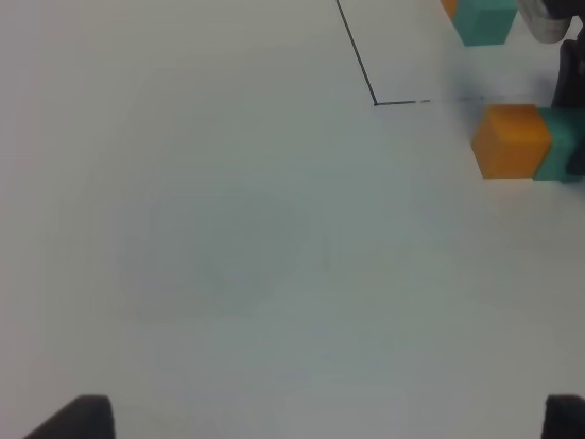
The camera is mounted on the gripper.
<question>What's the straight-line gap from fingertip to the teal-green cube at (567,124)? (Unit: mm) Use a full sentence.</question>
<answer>From the end effector fingertips to the teal-green cube at (567,124) it is 416 millimetres.</answer>
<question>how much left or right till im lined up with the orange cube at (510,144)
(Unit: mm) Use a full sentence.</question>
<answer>The lateral shift required before the jaws line up with the orange cube at (510,144) is 139 millimetres right.</answer>
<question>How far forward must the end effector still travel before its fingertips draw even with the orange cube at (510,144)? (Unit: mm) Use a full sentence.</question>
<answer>Looking down the gripper's axis, the fingertips are behind the orange cube at (510,144) by 361 millimetres.</answer>
